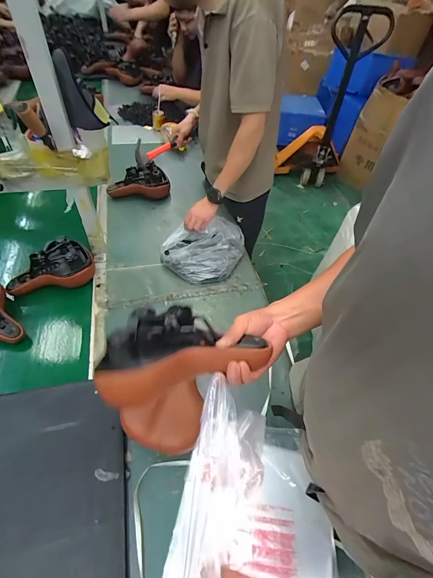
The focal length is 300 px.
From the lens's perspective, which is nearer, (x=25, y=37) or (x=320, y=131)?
(x=25, y=37)

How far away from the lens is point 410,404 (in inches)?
8.52

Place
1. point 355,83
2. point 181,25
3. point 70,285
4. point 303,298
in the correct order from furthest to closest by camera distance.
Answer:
1. point 355,83
2. point 181,25
3. point 70,285
4. point 303,298

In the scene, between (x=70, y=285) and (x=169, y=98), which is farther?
(x=169, y=98)

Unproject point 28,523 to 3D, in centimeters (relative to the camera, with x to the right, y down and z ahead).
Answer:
(-35.2, 43.9, 55.7)

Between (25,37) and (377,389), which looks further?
(25,37)

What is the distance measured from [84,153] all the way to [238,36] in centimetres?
48.5

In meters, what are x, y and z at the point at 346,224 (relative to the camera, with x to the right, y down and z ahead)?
(0.605, -0.298, 1.383)

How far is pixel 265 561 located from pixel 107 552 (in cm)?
29.6

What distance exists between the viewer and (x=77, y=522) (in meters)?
0.568

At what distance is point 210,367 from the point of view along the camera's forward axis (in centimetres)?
42.6

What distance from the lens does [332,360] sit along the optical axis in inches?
12.45

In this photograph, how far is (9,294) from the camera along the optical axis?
89.2 cm

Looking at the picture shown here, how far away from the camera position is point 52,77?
627mm

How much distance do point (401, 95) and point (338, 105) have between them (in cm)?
39.7

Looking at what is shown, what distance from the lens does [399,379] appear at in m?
0.228

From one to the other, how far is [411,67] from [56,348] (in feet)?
9.057

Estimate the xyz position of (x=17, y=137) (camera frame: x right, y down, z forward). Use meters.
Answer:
(-0.500, -0.382, 0.748)

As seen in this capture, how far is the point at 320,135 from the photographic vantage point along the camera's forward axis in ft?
7.704

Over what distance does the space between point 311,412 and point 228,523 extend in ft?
1.286

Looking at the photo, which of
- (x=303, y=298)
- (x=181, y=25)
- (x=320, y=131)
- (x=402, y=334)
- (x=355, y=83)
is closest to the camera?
(x=402, y=334)

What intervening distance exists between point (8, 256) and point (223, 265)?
75.5cm

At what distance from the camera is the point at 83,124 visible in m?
0.738
